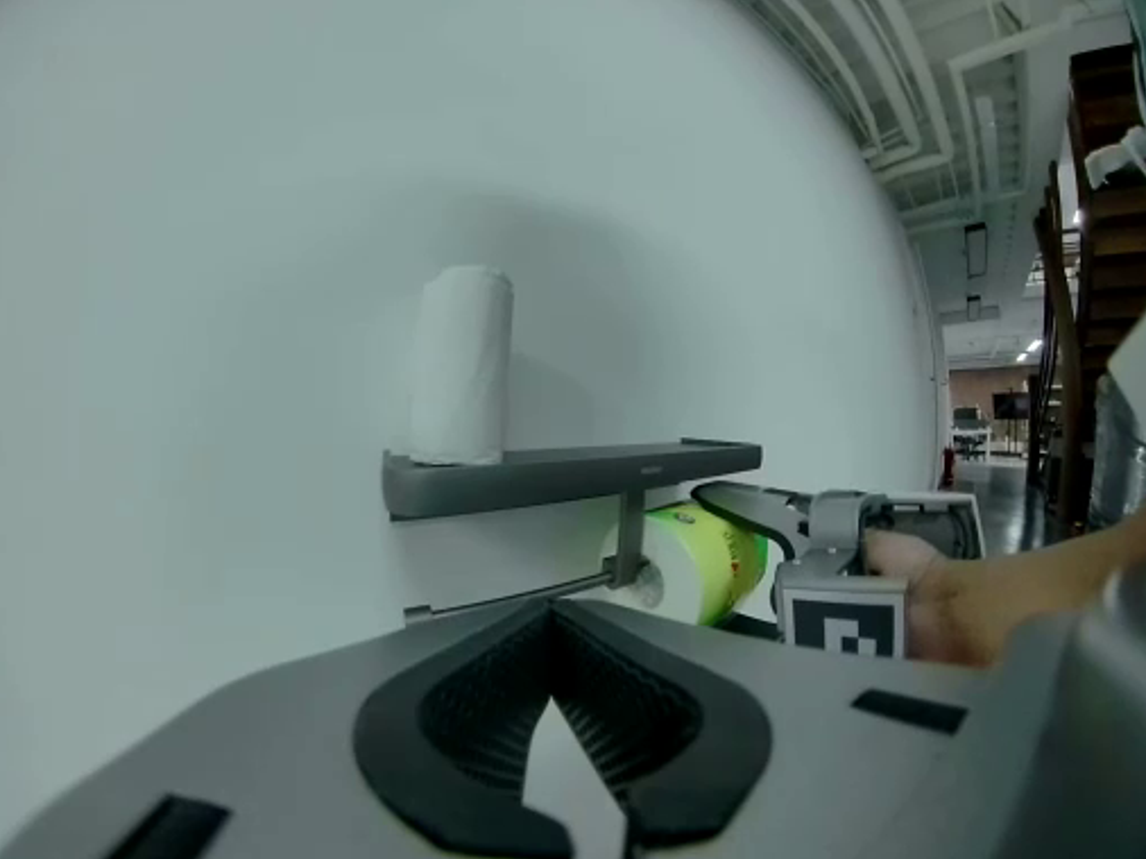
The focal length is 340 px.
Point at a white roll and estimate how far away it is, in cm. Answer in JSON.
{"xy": [463, 345], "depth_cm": 17.0}
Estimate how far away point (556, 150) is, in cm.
25.7
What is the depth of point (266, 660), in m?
0.18
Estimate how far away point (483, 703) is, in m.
0.07
